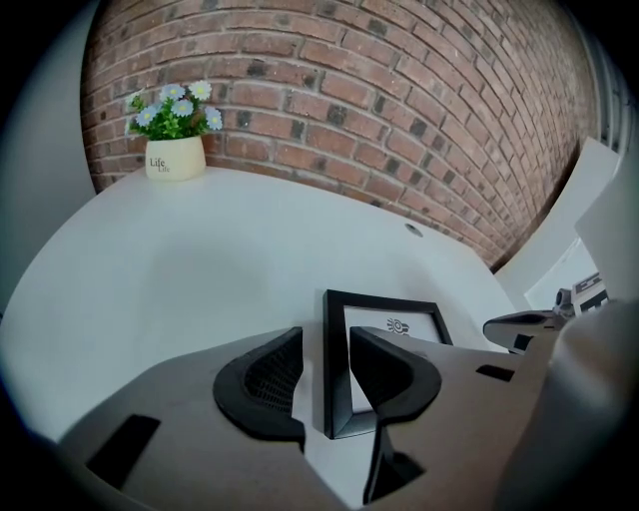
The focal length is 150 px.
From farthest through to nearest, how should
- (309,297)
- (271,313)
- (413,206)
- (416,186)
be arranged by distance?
(413,206) → (416,186) → (309,297) → (271,313)

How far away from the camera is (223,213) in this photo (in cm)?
18.0

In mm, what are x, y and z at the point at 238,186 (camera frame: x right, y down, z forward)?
(-154, -126, 241)

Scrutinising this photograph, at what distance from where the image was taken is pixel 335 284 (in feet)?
0.521

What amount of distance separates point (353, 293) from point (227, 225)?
168 millimetres

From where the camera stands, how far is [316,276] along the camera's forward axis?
0.519 ft

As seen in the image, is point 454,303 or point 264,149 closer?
point 454,303

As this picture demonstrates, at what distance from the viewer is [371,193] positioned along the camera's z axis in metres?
0.383

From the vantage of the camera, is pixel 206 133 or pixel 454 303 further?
pixel 206 133

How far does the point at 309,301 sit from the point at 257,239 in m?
0.095

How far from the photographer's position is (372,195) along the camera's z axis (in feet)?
1.274

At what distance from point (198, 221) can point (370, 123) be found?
373 mm

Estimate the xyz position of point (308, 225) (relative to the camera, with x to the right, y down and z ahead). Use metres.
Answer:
(-0.022, -0.045, 0.220)

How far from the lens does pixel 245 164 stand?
0.995ft

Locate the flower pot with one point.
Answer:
[175,159]

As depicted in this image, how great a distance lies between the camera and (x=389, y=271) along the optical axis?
8.08 inches

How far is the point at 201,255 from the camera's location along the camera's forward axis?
0.419 ft

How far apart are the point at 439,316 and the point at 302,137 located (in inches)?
15.82
